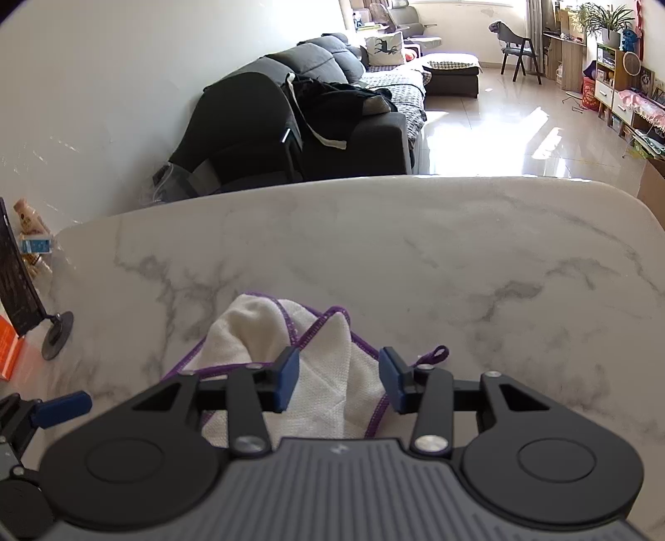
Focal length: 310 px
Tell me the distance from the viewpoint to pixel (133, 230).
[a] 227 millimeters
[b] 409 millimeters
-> b
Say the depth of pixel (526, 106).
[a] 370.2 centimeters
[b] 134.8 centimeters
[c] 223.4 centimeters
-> c
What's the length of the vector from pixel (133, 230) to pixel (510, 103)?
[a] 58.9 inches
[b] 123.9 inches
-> b
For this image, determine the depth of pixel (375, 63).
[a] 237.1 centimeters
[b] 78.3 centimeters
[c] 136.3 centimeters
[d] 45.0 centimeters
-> a
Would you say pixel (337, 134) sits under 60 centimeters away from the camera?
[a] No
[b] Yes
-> a
